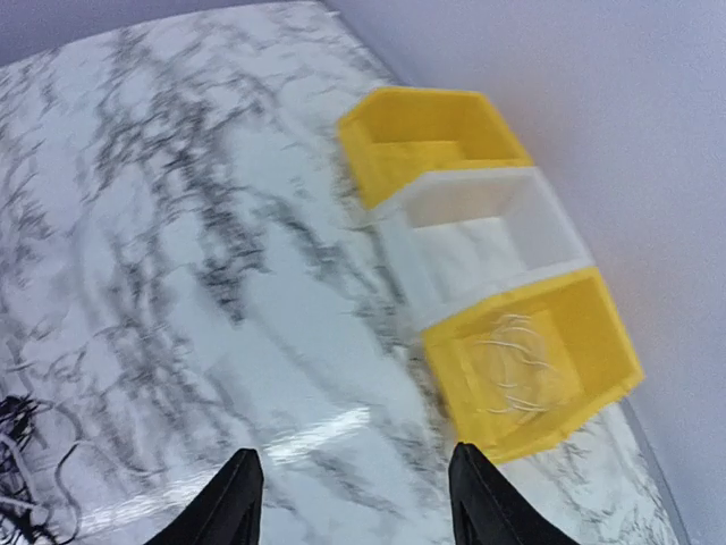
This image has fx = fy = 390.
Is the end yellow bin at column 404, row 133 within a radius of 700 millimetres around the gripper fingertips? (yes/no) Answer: Yes
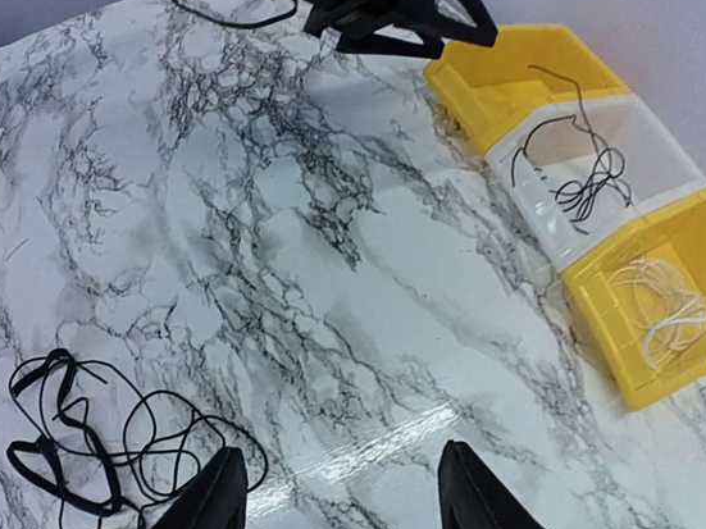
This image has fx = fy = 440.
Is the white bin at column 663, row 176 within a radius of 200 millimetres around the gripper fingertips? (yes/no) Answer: No
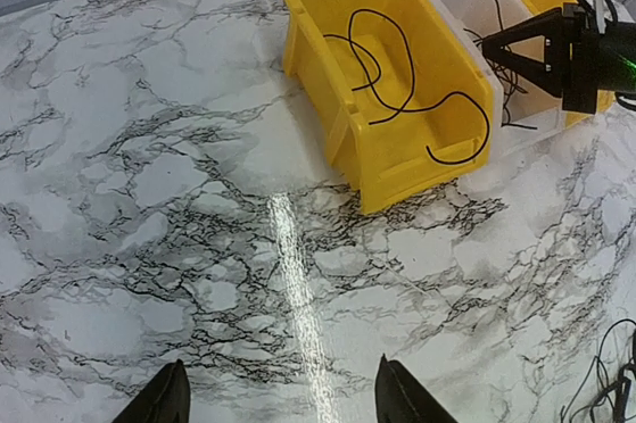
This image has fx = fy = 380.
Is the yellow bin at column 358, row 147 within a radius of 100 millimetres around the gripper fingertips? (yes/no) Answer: No
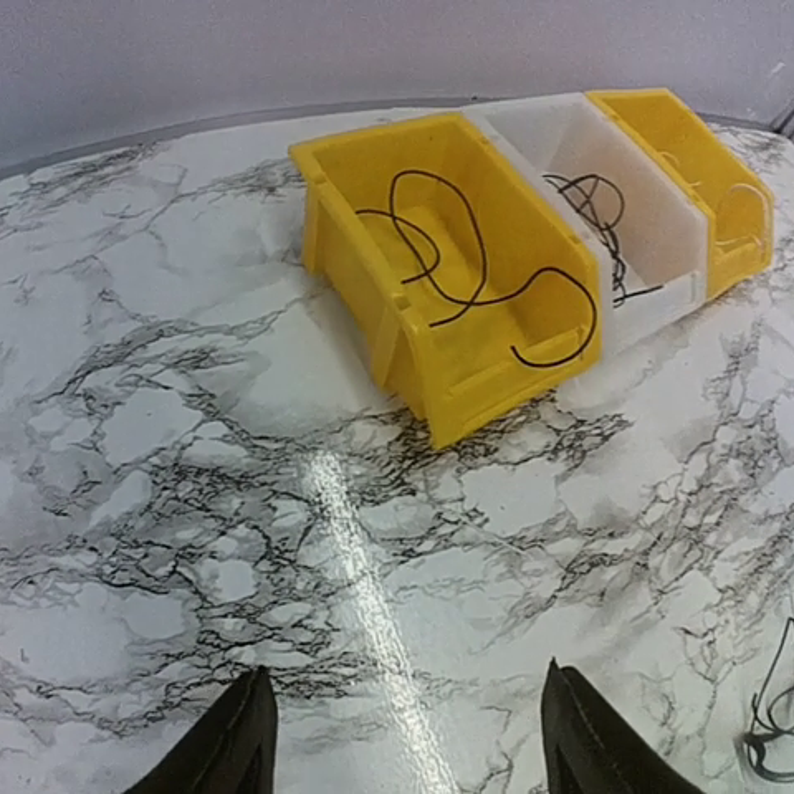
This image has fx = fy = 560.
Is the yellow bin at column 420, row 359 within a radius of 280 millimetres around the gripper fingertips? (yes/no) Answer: Yes
